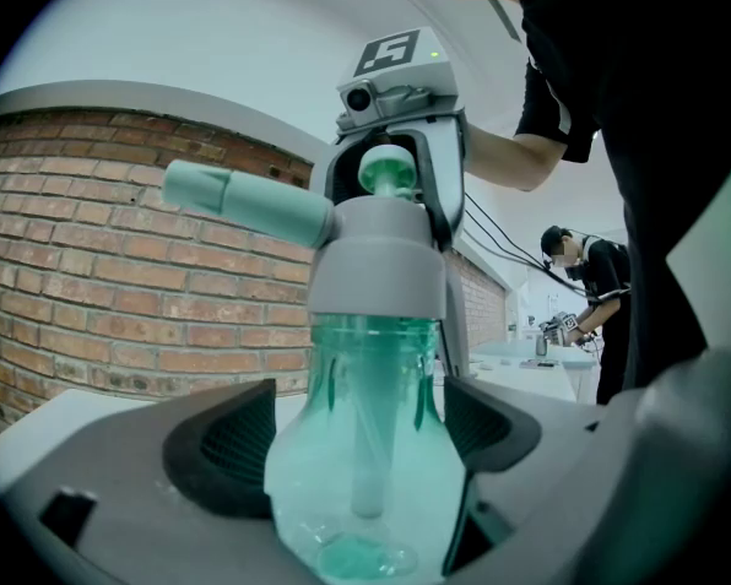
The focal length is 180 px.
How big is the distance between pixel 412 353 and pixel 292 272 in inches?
18.80

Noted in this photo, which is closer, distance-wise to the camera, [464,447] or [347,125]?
[464,447]

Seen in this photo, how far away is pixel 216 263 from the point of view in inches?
14.15

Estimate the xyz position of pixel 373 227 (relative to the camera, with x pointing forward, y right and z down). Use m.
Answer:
(0.069, 0.003, -0.025)

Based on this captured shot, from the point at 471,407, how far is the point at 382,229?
7.9 cm

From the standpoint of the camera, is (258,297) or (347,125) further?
(258,297)

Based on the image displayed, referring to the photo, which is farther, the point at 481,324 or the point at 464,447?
the point at 481,324

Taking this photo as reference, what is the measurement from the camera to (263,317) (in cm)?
42.3

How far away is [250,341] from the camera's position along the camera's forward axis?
396 mm

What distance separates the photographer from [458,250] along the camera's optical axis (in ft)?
3.822

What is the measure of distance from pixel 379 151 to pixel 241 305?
1.452 ft

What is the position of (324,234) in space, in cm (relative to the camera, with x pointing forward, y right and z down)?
(7.1, -1.6, -2.3)

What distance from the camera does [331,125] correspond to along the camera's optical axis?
43.5 cm

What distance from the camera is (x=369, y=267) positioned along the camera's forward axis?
0.066m

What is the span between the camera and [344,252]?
0.069 meters

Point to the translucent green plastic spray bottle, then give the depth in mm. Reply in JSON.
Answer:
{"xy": [364, 382], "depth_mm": 62}

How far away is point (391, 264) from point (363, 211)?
0.025 meters

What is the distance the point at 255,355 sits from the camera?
399 mm
